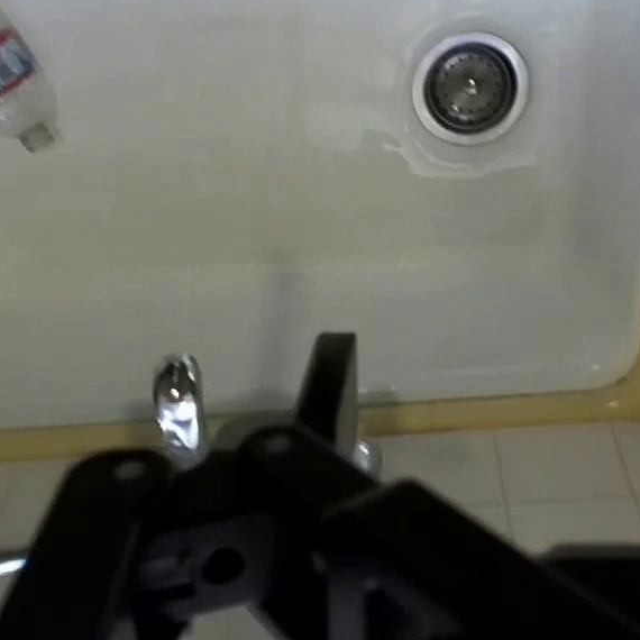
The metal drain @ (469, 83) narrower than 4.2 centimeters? no
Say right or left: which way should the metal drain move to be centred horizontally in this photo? left
